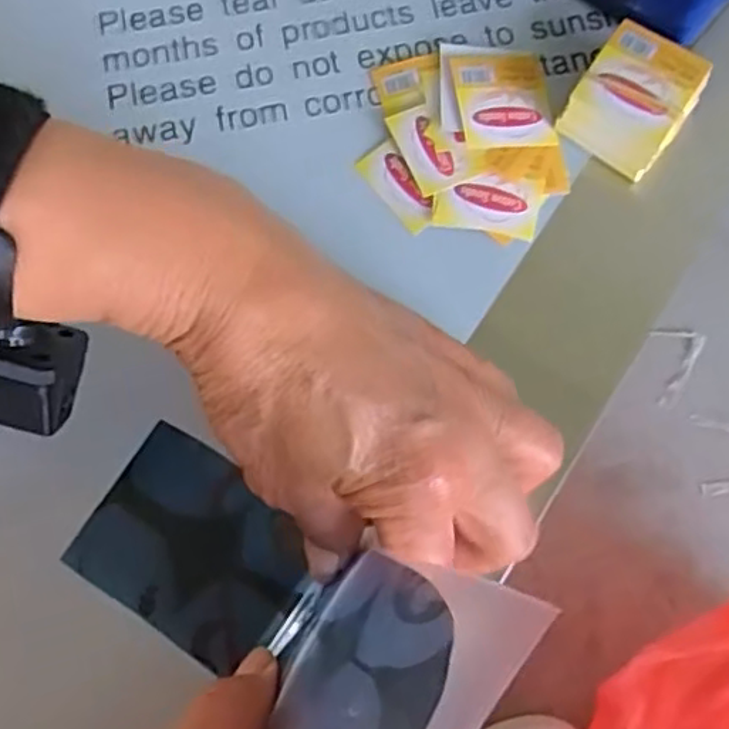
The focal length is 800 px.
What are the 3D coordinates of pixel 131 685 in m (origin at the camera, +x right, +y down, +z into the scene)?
(-0.078, 0.108, 0.271)

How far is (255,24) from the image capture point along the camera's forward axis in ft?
1.13

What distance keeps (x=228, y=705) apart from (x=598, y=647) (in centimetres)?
57.4

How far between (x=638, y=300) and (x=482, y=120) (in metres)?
0.10

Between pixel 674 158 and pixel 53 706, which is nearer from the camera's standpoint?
pixel 53 706

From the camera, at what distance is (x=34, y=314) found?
20.9cm

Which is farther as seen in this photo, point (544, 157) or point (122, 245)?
point (544, 157)

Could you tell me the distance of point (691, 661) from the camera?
488mm

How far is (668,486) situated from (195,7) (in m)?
0.60

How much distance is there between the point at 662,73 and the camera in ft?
1.02

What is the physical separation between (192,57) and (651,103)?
0.19 metres

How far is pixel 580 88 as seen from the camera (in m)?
0.31

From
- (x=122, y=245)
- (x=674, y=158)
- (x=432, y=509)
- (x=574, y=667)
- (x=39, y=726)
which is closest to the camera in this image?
(x=122, y=245)

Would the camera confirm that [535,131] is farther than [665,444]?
No

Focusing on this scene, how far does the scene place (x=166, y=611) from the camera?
280 millimetres

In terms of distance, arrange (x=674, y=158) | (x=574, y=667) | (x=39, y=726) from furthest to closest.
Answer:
(x=574, y=667) > (x=674, y=158) > (x=39, y=726)

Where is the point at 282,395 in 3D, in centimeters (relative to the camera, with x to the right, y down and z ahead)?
(-2.1, 0.8, 20.9)

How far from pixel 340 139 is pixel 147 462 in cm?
15.0

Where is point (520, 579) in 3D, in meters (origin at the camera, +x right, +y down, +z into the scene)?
(0.142, 0.195, 0.730)

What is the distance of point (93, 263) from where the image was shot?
0.20 metres

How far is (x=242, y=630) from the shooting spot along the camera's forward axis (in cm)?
27.7

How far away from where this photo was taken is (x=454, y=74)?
1.085 feet

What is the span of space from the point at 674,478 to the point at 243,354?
25.04 inches
